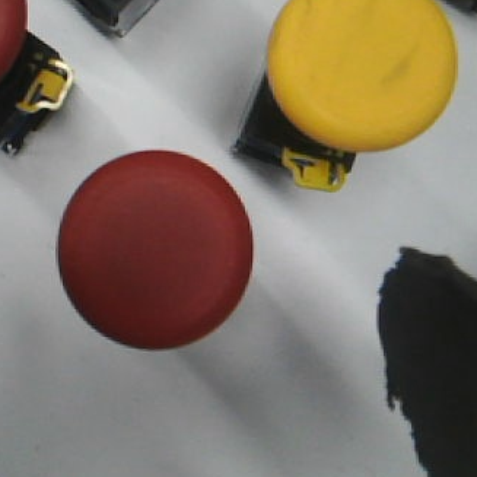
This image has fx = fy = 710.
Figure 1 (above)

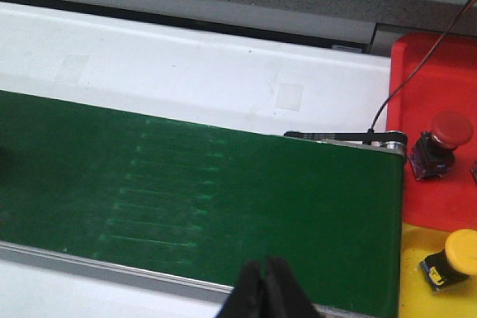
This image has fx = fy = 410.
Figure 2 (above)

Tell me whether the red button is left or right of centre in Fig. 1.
left
